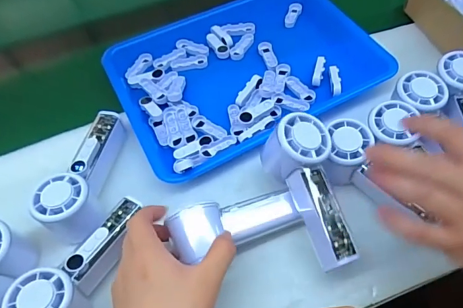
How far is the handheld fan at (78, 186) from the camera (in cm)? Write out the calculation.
Edge pixels: (120, 116), (35, 219)
True size ≈ 15.1 cm
Size in the image = √((120 - 35)² + (219 - 116)²) = 134 px
Focal length ≈ 390 px
Depth = focal length × true size / size in the image = 390 × 15.1 / 134 = 43.9 cm
